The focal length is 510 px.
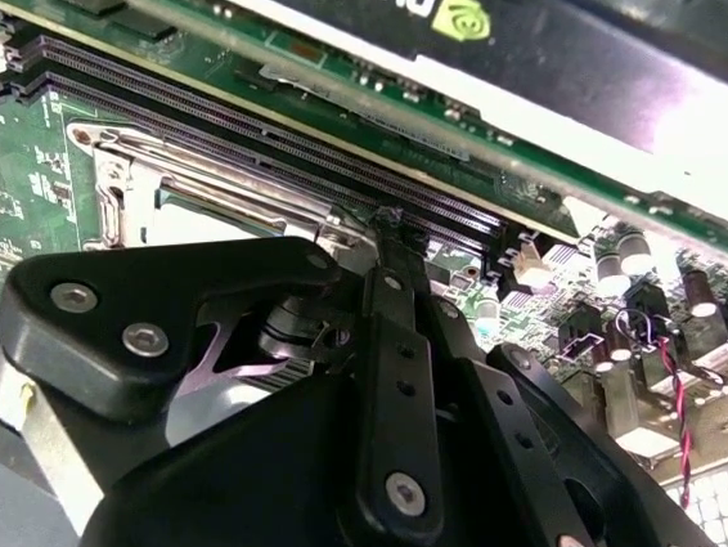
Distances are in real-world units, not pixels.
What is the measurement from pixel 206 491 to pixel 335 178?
0.328ft

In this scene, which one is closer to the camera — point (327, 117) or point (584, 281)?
point (327, 117)

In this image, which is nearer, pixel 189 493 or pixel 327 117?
pixel 189 493

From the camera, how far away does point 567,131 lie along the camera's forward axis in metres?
0.048

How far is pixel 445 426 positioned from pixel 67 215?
0.159 metres

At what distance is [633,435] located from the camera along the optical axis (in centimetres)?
16.4

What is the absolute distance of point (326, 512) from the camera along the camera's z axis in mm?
63

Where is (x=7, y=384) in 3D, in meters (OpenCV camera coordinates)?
(-0.051, 0.016, 0.072)

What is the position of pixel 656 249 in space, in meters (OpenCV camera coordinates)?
(0.082, -0.007, 0.144)

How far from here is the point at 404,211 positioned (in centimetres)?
14.6

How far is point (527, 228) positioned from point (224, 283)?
79 millimetres

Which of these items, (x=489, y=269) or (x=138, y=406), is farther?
(x=489, y=269)

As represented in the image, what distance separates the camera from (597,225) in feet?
0.467

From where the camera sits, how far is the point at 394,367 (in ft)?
0.282

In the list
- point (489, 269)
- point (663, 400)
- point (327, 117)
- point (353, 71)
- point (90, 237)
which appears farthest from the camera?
point (90, 237)

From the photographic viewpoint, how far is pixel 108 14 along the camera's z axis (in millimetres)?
97

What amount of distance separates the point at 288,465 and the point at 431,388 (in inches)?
1.14

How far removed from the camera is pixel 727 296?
150 millimetres

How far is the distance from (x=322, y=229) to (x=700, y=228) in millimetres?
114

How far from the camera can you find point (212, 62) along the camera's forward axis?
10.1 cm

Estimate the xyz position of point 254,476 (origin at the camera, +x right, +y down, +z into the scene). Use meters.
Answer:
(-0.014, 0.025, 0.063)

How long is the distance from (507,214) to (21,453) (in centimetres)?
9.4

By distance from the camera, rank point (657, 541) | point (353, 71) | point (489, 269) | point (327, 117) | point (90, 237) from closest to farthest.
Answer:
point (353, 71) → point (657, 541) → point (327, 117) → point (489, 269) → point (90, 237)
